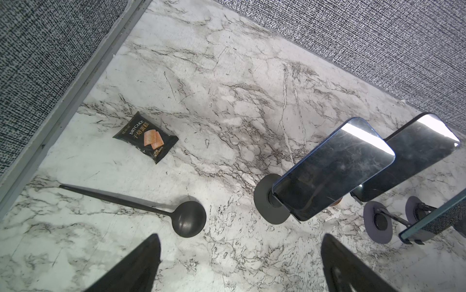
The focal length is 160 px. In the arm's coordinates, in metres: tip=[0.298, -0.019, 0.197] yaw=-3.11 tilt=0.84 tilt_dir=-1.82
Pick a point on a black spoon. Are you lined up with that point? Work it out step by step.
Black spoon: at (189, 218)
Where the gripper would land if lowered straight down: (204, 220)
Offset right in the image ≈ -0.023 m
Offset up in the image ≈ 0.003 m
Image right, in the arm's axes = (cos(yaw), sin(yaw)) = (cos(-3.11), sin(-3.11)) = (-1.000, -0.032)
Image up, in the arm's axes = (-sin(yaw), cos(yaw)) = (0.032, -1.000)
Move = offset right · image right + offset up · image up = -0.023 · (-1.000, -0.032) + 0.003 · (0.032, -1.000) = (0.023, -0.002) m
Goal = tip + move = (0.298, -0.019) + (0.023, -0.002) = (0.321, -0.021) m
Distance to move = √(0.023² + (-0.002)²) = 0.023 m
Lined up (within 0.02 m)? 0.023 ≥ 0.02, so no
